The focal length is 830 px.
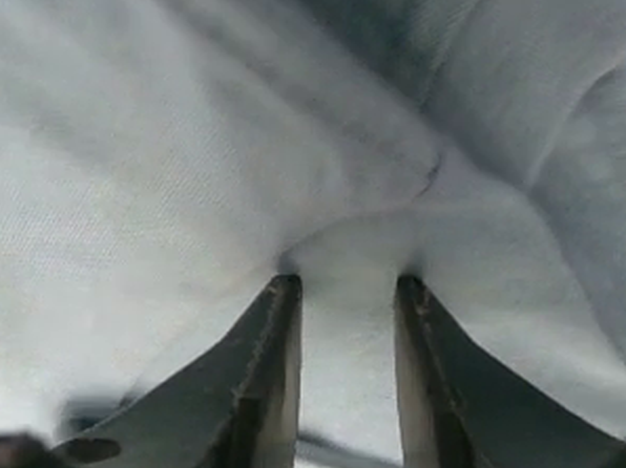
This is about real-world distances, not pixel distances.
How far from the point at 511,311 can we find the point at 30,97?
87 mm

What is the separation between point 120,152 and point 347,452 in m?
0.081

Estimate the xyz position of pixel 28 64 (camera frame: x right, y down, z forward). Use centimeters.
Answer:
(-4.5, -2.7, 13.0)

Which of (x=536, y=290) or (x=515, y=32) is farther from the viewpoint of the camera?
(x=536, y=290)

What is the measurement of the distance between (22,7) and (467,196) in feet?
0.242

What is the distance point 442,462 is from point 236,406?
0.024 m

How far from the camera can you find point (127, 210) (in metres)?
0.143

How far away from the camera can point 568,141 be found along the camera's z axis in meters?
0.120

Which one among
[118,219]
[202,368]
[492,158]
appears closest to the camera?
[202,368]

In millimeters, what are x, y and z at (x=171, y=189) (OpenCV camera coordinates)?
(-23, -7, 138)

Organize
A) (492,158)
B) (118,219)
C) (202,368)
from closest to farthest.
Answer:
1. (202,368)
2. (492,158)
3. (118,219)

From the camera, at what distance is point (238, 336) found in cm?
11.4

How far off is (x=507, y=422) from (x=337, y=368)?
0.078 m

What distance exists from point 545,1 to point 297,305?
0.065 m

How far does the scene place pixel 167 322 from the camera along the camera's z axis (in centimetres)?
16.1

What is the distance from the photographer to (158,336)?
16.5 centimetres

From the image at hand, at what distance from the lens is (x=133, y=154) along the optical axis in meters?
0.135

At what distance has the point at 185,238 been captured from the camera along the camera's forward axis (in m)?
0.144

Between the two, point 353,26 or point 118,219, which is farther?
point 118,219

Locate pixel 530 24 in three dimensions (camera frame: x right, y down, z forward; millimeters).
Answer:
(30, -29, 110)

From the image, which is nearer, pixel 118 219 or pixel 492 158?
pixel 492 158

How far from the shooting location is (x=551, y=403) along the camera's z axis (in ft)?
0.297

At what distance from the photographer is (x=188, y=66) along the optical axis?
12.3 centimetres
